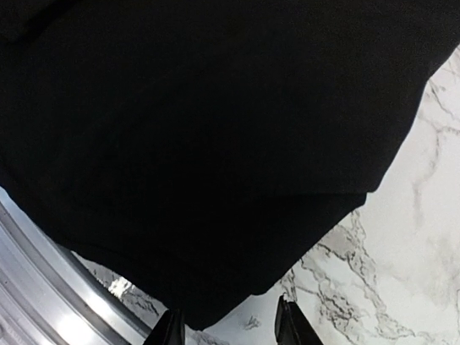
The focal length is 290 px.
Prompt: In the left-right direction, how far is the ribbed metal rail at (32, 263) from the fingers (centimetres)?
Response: Left: 9.7 centimetres.

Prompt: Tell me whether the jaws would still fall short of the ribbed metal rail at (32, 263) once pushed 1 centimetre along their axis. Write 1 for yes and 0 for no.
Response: 1

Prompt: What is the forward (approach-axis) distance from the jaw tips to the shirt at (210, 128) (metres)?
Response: 0.057 metres.

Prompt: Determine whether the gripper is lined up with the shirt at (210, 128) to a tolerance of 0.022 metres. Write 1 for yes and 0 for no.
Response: 0

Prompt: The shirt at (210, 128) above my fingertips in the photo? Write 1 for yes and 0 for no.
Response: 1.

